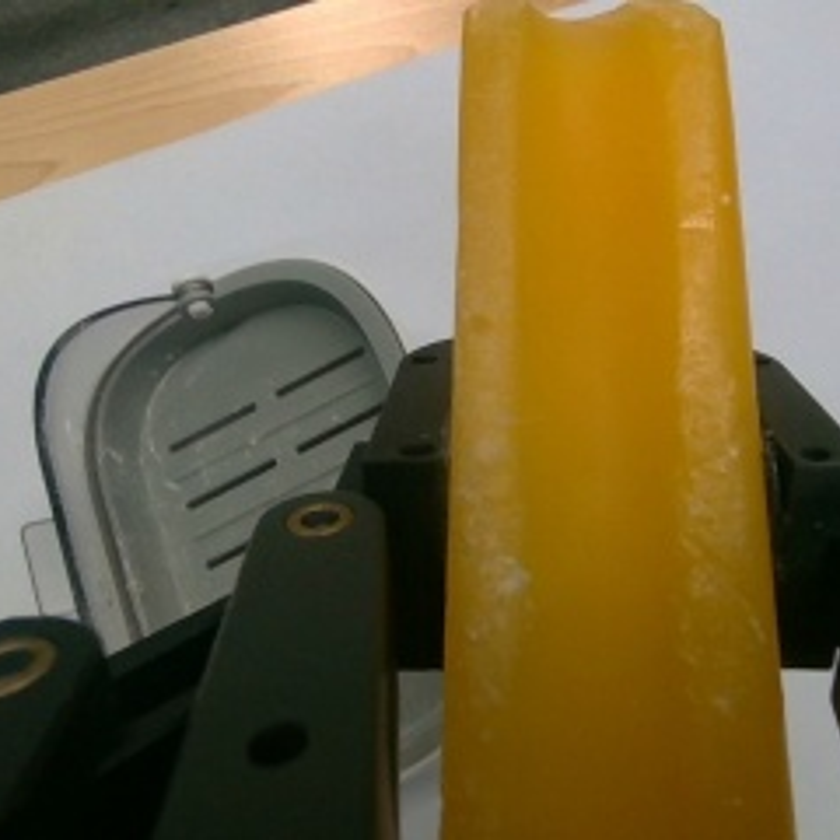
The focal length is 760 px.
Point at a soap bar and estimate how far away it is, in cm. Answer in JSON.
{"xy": [610, 642], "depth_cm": 7.2}
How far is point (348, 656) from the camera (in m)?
0.059
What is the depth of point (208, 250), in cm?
24.1
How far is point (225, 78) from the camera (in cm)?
28.6
